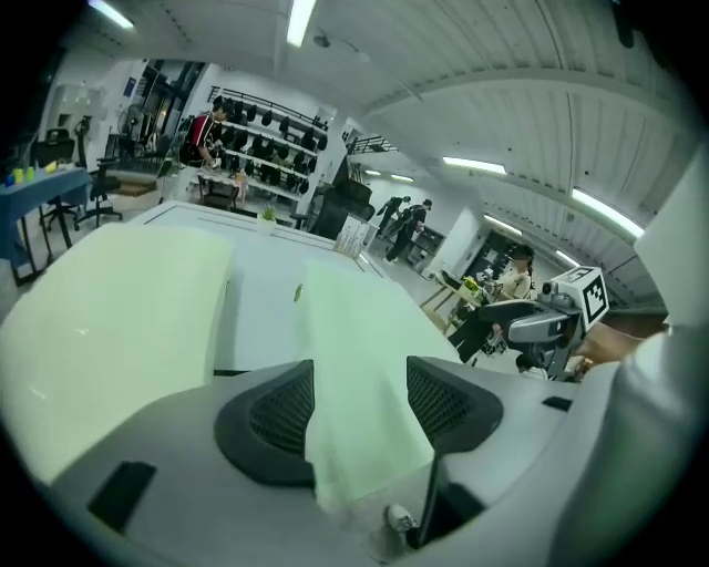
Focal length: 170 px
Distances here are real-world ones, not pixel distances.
line length the spot at pixel (233, 191) to the spot at pixel (507, 305): 267.5cm
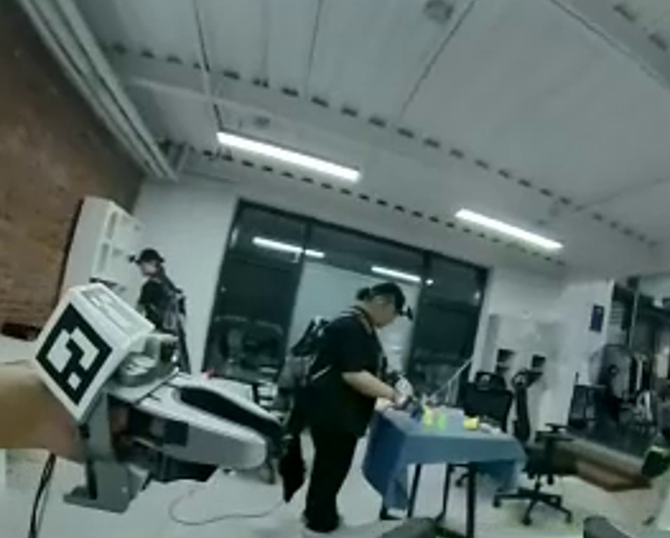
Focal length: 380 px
line length the spot at pixel (515, 24) to the spot at pixel (589, 210): 237.1cm
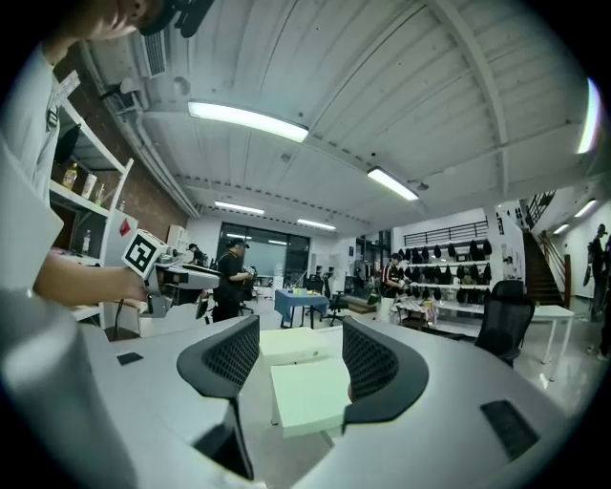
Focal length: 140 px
line length the spot at pixel (317, 190) to the spot at pixel (425, 208): 273.3cm
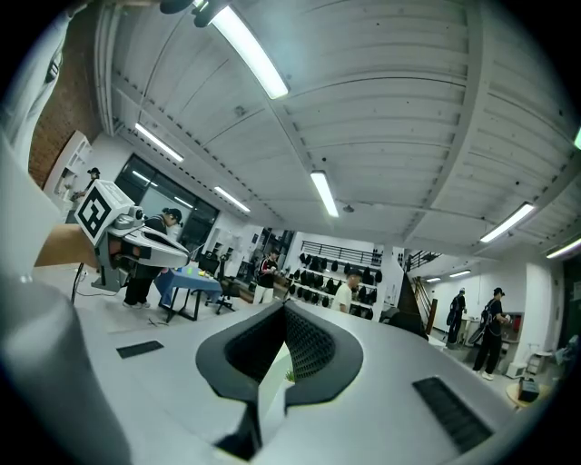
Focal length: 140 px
line length the spot at pixel (379, 167) to the spot at pixel (225, 149): 259.5cm
